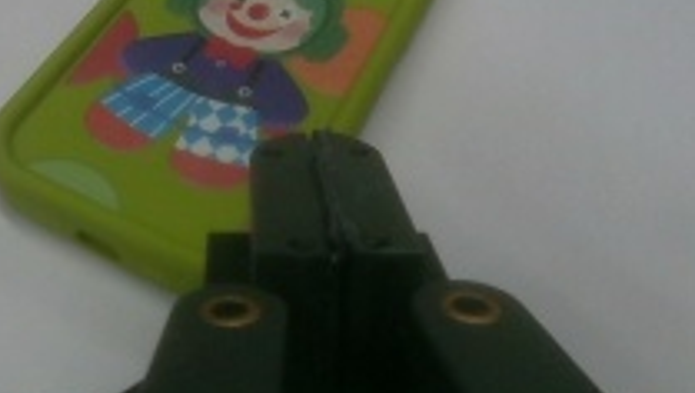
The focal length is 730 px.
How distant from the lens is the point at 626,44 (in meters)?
0.202

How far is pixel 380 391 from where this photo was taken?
74mm

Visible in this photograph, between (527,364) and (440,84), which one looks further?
(440,84)

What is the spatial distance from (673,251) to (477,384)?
5.01 inches

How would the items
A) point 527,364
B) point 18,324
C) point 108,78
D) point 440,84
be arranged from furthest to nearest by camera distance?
point 440,84 → point 108,78 → point 18,324 → point 527,364

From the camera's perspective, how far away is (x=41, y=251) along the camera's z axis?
156mm

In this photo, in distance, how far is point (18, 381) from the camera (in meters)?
0.141

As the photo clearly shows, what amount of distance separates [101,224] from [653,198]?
125 millimetres

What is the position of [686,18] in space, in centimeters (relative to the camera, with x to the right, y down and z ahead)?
(9.2, -4.9, 20.9)

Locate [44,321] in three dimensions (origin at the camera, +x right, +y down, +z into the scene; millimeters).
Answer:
(-64, 27, 148)

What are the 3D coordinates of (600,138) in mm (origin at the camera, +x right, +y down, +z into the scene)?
(61, -15, 185)

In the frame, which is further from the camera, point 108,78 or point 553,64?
point 553,64

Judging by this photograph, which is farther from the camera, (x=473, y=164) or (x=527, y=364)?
(x=473, y=164)

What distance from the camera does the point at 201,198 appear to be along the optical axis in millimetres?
153

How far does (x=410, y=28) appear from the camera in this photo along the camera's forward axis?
192mm

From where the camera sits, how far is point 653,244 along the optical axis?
0.562ft

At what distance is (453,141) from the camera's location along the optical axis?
0.181 metres

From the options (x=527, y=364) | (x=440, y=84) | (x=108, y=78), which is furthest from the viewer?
(x=440, y=84)

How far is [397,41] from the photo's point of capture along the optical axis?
0.186 meters

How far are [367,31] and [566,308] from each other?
7.9 cm

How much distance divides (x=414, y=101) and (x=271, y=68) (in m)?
0.038

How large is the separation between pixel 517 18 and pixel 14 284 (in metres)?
0.147

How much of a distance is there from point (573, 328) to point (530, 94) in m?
0.061
